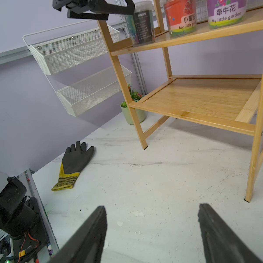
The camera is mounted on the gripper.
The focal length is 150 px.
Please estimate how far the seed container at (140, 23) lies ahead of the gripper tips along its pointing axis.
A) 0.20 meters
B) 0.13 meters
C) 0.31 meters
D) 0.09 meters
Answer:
C
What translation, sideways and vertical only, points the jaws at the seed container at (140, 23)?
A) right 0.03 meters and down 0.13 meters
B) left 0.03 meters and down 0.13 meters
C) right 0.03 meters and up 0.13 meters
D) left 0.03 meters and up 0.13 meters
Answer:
D
